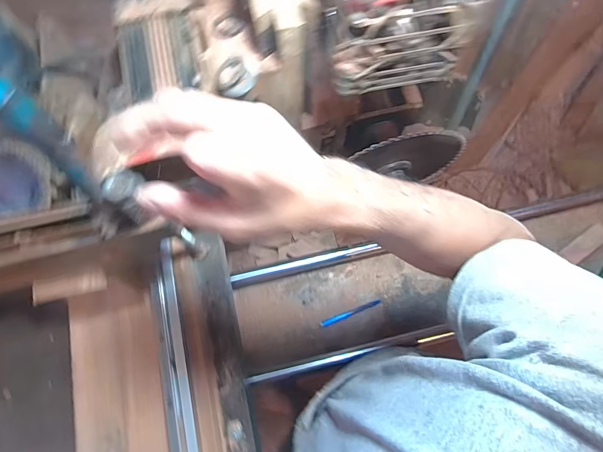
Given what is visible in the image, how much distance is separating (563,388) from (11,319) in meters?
0.80

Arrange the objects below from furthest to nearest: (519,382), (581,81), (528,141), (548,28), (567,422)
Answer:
(528,141), (581,81), (548,28), (519,382), (567,422)

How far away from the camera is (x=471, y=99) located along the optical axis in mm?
1374

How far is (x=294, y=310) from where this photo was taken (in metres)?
0.78

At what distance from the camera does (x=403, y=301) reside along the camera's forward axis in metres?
0.78

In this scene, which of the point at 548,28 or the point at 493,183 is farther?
the point at 493,183

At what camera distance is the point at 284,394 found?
128.4 cm

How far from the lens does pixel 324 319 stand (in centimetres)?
77.2

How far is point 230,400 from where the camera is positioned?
60.3 centimetres

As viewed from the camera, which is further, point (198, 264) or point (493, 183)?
point (493, 183)

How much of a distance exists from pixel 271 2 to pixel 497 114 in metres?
1.24

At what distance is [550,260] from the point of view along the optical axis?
1.001ft

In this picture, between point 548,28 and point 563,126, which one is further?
point 563,126

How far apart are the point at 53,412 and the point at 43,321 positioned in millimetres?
150

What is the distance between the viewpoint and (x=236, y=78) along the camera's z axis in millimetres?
511

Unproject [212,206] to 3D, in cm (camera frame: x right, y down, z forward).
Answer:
(-5.9, -1.3, 24.2)

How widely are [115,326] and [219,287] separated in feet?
0.60

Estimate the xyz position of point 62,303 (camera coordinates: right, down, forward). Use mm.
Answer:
(-406, 131, 617)

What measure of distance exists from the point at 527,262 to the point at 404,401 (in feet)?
0.52

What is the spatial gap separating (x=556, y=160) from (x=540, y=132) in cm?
13.9

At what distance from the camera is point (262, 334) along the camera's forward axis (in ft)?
2.52

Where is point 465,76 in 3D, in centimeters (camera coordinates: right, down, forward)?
(59.9, -54.6, 133.0)

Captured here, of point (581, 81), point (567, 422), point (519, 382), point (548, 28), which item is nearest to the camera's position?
point (567, 422)
